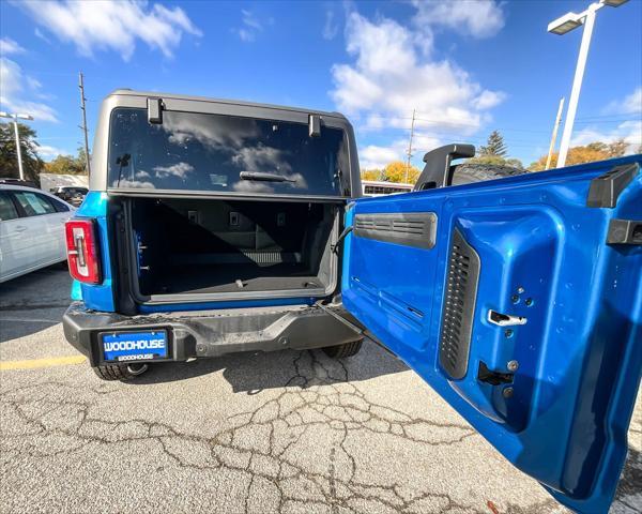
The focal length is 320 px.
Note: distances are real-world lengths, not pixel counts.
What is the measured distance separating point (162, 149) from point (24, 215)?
176 inches

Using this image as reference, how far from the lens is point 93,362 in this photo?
2084 mm

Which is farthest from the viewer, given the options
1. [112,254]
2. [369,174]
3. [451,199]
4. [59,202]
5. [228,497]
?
[369,174]

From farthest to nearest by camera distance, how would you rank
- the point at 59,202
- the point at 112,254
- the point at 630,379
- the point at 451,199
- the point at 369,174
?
the point at 369,174 > the point at 59,202 > the point at 112,254 > the point at 451,199 > the point at 630,379

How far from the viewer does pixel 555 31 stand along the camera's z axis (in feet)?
26.0

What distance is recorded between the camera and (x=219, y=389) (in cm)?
276

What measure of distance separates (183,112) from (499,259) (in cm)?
228

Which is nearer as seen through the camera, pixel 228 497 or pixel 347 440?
pixel 228 497

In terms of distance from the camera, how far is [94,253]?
2111 millimetres

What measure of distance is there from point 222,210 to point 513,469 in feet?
11.8

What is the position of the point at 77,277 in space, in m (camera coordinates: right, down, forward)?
(-1.63, 0.14, 2.17)

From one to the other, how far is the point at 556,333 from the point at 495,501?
1447 millimetres

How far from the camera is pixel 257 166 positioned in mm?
2551

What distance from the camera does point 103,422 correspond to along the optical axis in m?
2.33

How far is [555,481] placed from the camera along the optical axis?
3.34 ft

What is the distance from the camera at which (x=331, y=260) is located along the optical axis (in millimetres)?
2754

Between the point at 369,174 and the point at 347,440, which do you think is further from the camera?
the point at 369,174

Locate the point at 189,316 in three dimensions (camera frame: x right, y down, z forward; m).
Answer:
(-0.91, 0.41, 2.25)

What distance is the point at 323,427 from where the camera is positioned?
2.37m

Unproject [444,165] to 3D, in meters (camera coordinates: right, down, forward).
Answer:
(0.88, -0.65, 2.32)

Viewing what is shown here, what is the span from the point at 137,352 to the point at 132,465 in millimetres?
659

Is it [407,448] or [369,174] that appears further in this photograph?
[369,174]

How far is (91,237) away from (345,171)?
1893 millimetres
